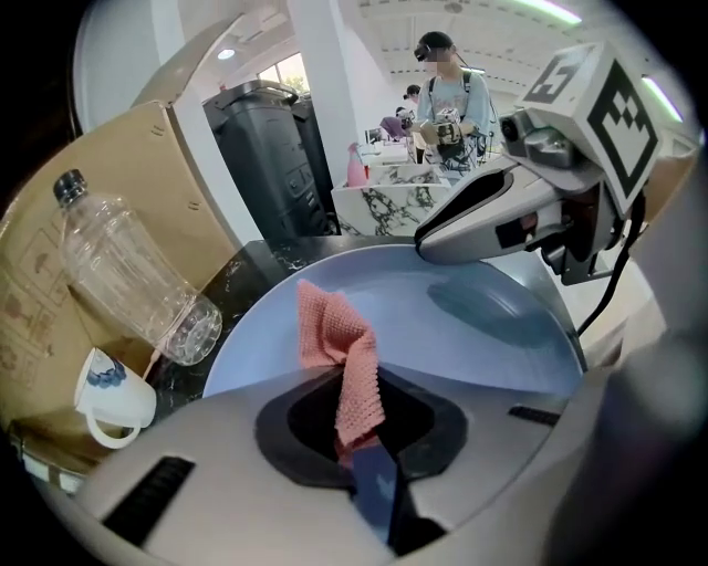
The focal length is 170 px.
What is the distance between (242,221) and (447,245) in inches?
23.38

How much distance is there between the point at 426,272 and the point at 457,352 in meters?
0.075

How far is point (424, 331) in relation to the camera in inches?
4.97

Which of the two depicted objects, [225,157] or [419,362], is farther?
[225,157]

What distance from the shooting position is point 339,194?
60.3 cm

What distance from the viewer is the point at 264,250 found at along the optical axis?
0.871 ft

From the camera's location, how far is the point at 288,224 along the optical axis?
0.725 m

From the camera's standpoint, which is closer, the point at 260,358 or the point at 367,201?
the point at 260,358

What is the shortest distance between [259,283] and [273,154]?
0.694 metres

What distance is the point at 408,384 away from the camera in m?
0.068

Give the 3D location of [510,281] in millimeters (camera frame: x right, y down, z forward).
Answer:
(120, -2, 103)

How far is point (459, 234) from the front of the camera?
98mm

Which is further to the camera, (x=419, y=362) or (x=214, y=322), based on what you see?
(x=214, y=322)

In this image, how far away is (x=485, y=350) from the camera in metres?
0.102

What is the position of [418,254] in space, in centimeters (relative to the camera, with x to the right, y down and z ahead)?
(5.4, -2.5, 13.7)

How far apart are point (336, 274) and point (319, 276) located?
17 millimetres

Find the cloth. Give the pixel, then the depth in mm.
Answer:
[336, 343], 108 mm

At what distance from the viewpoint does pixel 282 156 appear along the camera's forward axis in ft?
2.003
